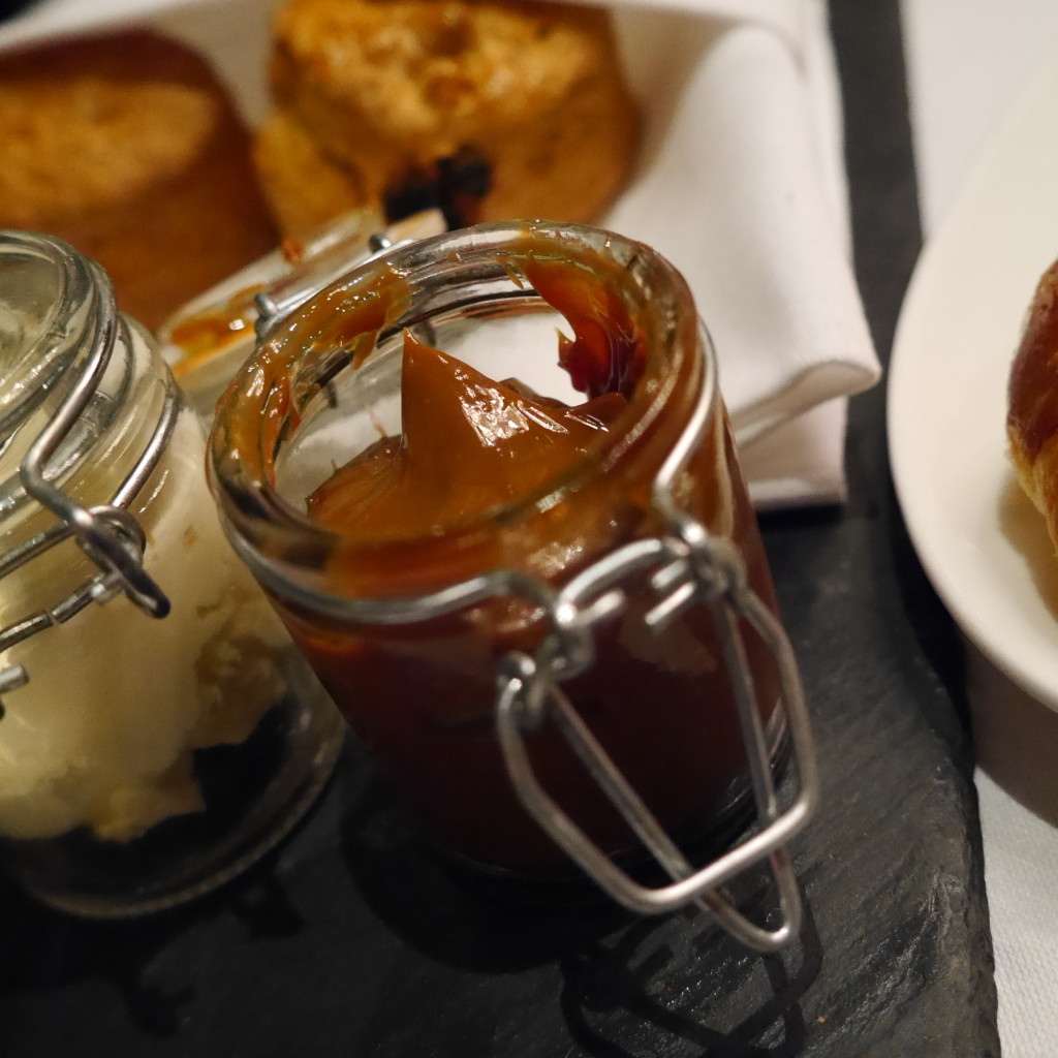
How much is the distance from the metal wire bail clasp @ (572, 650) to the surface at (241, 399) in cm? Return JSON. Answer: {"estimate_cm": 5}
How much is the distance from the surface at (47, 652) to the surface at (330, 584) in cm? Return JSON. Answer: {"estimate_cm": 5}
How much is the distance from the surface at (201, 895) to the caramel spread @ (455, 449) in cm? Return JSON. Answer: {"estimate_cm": 8}
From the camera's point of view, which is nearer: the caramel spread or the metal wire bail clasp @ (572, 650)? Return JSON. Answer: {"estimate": "metal wire bail clasp"}
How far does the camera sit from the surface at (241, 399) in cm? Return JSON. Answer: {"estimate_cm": 17}
